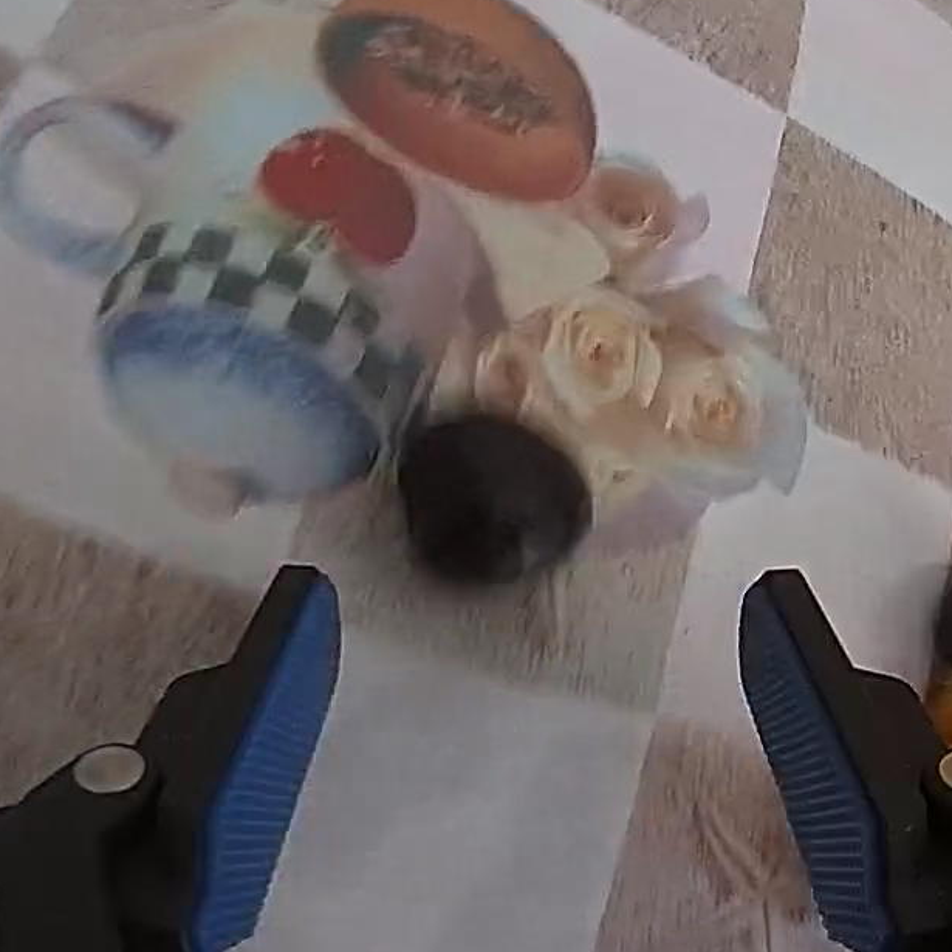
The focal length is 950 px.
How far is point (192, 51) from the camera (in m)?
0.142
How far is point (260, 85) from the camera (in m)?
0.147
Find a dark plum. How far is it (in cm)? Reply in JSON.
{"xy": [493, 497], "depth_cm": 13.4}
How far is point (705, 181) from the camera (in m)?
0.181
